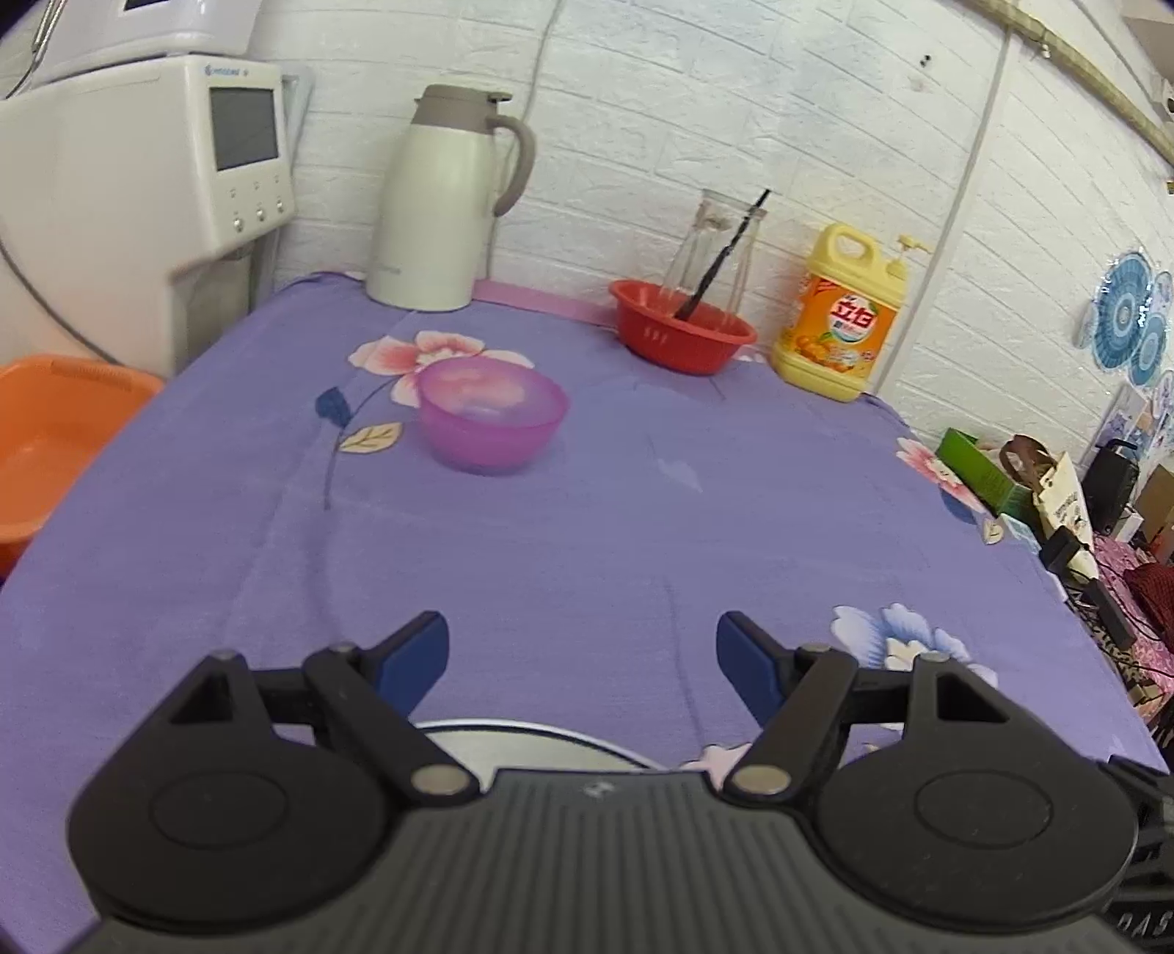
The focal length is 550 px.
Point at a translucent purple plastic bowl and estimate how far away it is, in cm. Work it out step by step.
Position in the image: (507, 409)
Opposite edges: (420, 414), (564, 414)
Apparent size = 564 - 420 = 144 px
True size ≈ 9.3 cm
Depth = focal length · true size / apparent size = 550 · 9.3 / 144 = 35.5 cm
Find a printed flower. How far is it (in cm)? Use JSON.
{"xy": [915, 452], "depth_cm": 65.5}
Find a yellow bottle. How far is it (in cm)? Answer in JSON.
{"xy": [853, 296], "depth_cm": 64.3}
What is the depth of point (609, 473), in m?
0.387
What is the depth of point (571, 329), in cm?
63.1
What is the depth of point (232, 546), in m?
0.229
